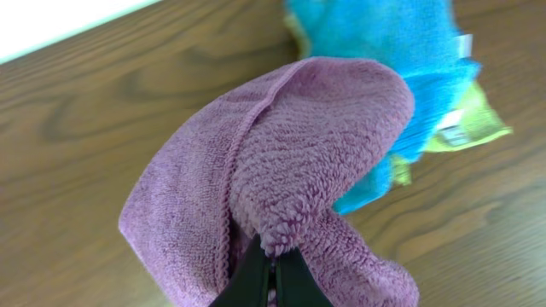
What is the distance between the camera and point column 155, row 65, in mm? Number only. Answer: 292
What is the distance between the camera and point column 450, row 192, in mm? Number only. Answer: 273
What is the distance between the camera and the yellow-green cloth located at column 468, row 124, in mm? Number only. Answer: 270
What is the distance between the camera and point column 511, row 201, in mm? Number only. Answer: 271
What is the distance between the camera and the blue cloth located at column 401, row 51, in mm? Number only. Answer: 234
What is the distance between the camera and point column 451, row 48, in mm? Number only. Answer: 238
